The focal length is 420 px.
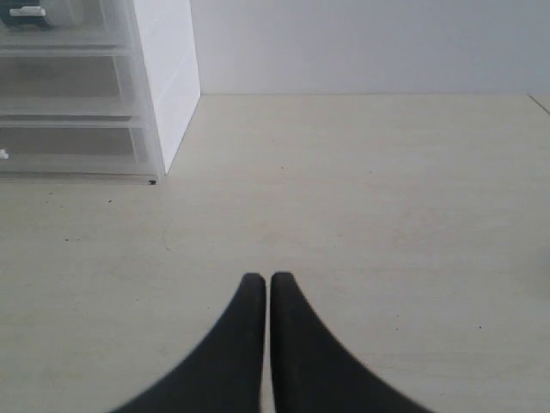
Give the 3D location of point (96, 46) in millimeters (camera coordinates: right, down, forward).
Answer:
(-166, -134, 402)

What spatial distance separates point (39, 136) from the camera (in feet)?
1.51

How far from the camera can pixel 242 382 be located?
0.07m

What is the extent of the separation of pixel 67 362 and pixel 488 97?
2.098ft

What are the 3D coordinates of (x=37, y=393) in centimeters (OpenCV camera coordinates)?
(-15.6, 13.4, 28.1)

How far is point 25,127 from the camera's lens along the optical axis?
0.45 metres

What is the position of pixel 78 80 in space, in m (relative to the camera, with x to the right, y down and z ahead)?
(-0.196, -0.109, 0.429)

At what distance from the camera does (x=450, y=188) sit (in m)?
0.46

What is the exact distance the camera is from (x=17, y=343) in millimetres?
312

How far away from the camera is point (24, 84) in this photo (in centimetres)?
43.1

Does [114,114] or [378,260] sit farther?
[114,114]

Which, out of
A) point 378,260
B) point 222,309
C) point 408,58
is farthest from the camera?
point 408,58

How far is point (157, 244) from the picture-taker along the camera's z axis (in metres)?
0.40

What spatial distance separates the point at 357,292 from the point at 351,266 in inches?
1.16

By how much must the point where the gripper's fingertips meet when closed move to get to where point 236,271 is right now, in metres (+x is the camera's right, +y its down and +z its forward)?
(-0.031, 0.039, 0.245)

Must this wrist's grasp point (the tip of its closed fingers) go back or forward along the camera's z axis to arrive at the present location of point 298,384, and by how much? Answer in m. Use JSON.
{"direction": "back", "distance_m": 0.053}

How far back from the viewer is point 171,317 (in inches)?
12.90

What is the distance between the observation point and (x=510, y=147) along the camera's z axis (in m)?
0.53

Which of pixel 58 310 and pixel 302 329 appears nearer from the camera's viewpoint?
pixel 302 329

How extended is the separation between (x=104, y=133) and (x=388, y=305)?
334mm

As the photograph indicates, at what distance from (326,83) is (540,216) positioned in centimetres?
35.4

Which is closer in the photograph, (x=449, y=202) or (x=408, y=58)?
(x=449, y=202)

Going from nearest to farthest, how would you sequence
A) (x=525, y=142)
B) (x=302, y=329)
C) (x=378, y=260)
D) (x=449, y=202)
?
1. (x=302, y=329)
2. (x=378, y=260)
3. (x=449, y=202)
4. (x=525, y=142)

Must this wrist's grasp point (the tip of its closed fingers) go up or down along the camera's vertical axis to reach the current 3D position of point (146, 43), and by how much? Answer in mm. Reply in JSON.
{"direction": "up", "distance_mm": 175}

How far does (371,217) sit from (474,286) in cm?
11.2

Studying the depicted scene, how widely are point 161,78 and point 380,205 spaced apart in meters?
0.27

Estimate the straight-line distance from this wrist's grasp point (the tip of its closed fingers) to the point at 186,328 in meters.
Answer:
0.22
